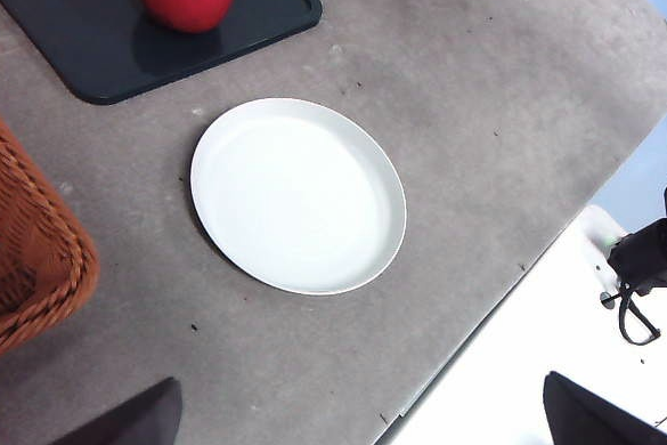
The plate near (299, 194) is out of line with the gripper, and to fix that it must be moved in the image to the right.
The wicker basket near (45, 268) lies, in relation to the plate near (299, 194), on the left side of it in the image.
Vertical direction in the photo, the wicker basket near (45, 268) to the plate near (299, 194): up.
